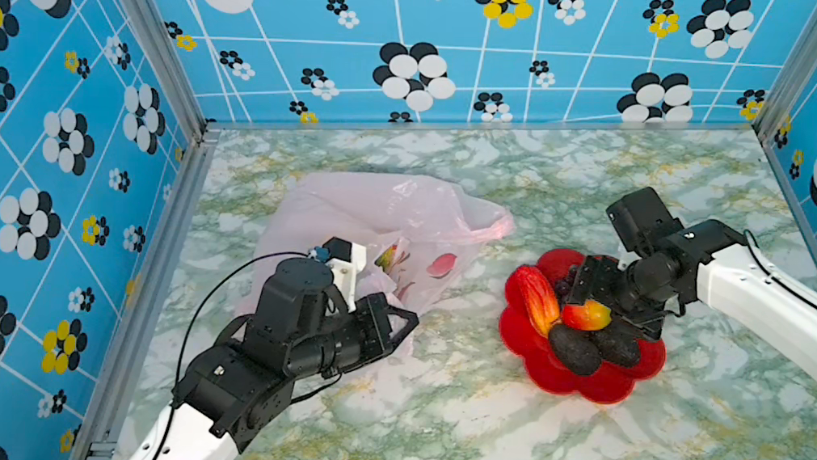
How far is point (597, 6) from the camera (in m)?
1.06
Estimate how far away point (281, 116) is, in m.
1.25
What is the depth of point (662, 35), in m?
1.11
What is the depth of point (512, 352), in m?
0.88
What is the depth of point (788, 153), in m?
1.21
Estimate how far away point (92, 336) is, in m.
0.93
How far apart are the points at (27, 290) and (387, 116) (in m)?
0.69
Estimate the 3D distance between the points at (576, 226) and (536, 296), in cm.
20.5
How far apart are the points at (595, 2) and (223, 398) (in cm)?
87.3
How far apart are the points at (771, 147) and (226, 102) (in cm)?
114.0
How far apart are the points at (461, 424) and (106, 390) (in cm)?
56.3
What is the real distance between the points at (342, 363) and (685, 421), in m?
0.53
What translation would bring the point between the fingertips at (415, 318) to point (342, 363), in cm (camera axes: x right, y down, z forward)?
-7.4, 2.4, -10.4
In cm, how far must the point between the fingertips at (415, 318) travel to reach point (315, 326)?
18.4
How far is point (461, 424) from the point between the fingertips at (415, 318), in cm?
22.5
